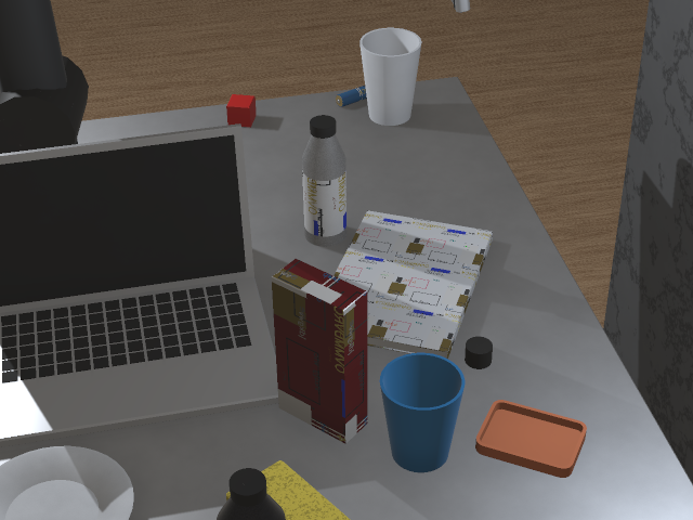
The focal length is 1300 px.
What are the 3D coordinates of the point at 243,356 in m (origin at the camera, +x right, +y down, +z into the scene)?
(-0.110, 0.103, 1.378)

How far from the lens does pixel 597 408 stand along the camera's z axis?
1.326 metres

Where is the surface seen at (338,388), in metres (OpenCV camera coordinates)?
(-0.008, 0.123, 1.250)

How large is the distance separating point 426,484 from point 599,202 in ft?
5.279

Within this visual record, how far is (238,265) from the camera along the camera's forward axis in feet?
4.846

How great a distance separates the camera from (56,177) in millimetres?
1377

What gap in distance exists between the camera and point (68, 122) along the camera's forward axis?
5.013ft

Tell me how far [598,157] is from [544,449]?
1.703 meters

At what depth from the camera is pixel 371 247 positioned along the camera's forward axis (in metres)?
1.529

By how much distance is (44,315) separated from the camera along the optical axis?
1435 mm

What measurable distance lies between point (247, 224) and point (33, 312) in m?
0.257

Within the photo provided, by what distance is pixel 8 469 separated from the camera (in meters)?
1.247

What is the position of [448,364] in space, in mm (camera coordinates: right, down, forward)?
(98, 100, 1245)

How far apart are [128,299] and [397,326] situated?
30.5 centimetres

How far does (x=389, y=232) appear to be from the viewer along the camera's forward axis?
1.553 m

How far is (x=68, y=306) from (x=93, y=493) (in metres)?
0.283

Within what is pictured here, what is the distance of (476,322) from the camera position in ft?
4.717
